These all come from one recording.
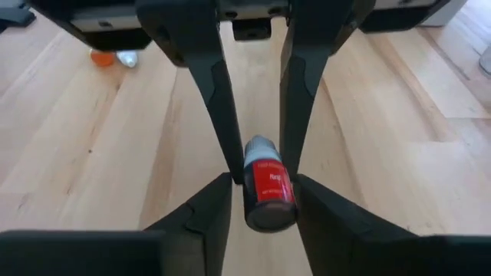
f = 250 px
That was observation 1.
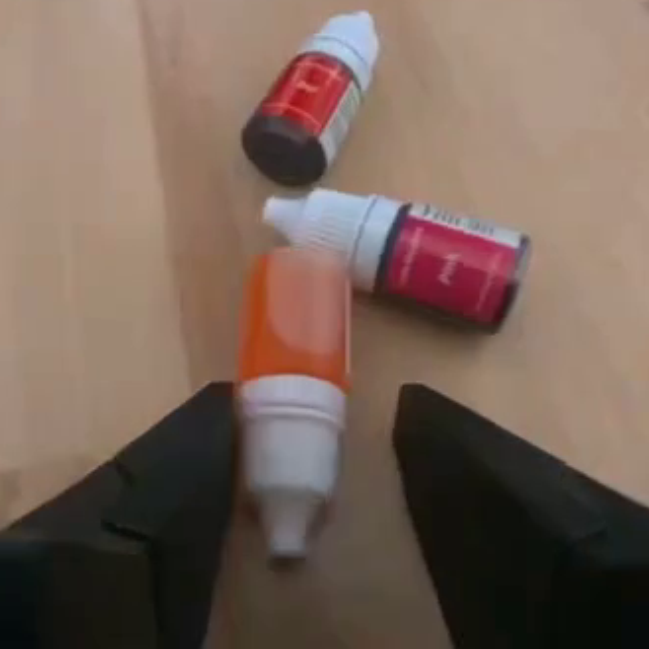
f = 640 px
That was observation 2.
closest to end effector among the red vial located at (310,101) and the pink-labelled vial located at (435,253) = pink-labelled vial
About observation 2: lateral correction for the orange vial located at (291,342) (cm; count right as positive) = -0.7
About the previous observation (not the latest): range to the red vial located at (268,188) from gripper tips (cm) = 2.2
